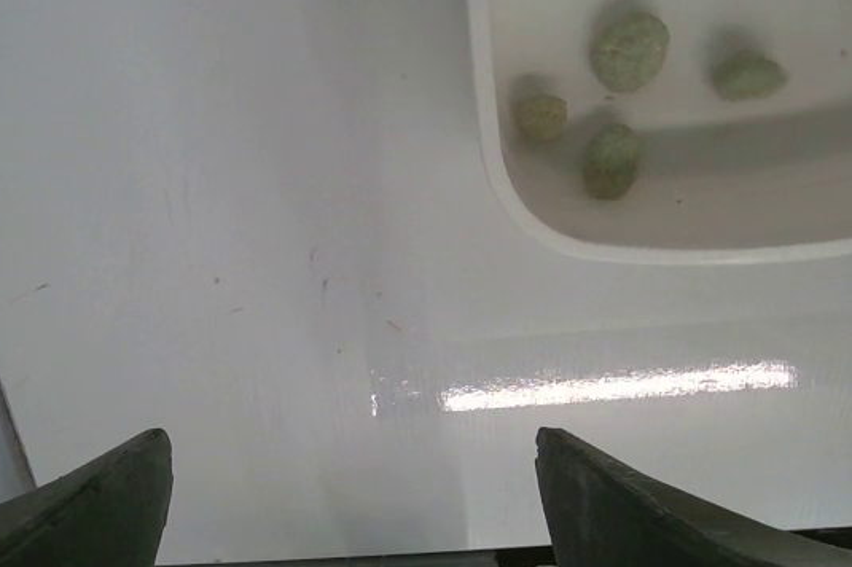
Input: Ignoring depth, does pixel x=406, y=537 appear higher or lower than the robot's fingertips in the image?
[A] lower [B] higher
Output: A
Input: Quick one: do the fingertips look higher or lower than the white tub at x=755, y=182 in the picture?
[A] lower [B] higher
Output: A
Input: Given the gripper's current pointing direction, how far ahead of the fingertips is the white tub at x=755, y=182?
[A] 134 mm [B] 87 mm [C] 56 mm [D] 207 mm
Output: D
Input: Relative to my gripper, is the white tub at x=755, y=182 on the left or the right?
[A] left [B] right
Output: B
